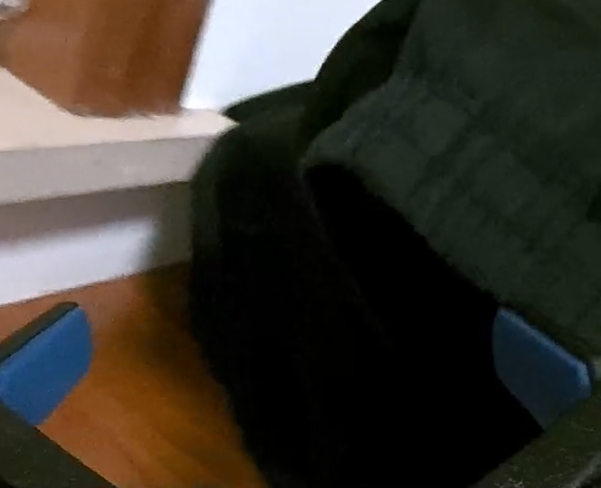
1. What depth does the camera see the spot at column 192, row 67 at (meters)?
0.358 meters
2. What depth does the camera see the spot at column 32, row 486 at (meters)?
0.065 meters
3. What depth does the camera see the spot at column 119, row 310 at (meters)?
0.383 meters
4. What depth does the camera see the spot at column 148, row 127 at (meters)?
0.334 meters
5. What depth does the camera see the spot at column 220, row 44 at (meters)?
0.390 meters
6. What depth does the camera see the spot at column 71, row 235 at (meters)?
0.366 meters
